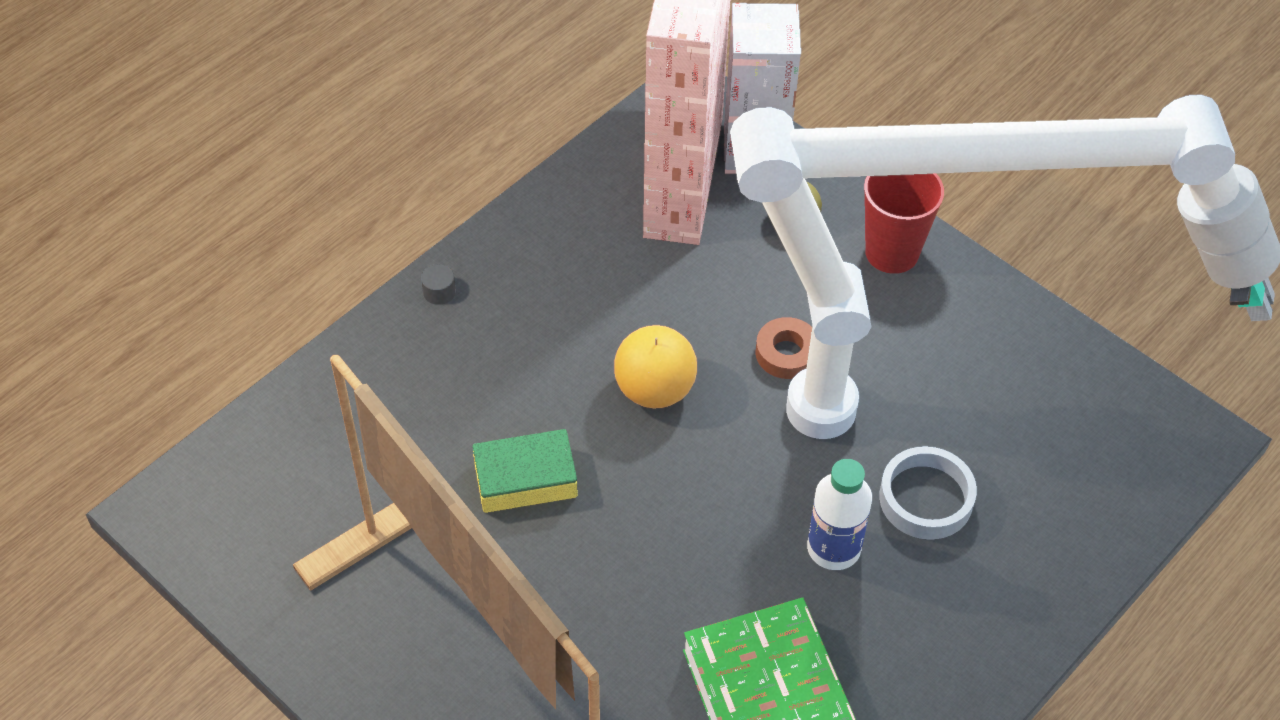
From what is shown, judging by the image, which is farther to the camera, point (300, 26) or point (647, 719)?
point (300, 26)

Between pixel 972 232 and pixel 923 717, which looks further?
pixel 972 232

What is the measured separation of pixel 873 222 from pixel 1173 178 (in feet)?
3.905

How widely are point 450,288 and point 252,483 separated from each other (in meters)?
0.294

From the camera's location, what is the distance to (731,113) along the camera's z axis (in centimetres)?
197.7

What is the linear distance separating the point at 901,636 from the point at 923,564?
82 millimetres

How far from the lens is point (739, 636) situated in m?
1.682

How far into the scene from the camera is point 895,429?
1859mm

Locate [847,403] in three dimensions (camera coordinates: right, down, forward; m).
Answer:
(0.207, 0.043, 1.834)

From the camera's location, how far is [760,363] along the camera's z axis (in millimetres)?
1900

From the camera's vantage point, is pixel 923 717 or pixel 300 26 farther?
pixel 300 26

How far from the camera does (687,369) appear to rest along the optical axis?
182.7 cm

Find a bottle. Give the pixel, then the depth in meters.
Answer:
(840, 516), 1.687 meters

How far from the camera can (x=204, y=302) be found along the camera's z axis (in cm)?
276.8

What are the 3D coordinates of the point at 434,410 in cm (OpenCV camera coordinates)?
(-20.9, 5.1, 186.7)

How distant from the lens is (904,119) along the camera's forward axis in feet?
9.839

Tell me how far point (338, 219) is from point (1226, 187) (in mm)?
1574

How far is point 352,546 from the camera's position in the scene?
5.776ft

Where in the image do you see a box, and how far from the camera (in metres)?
[682, 114], 1.834 metres
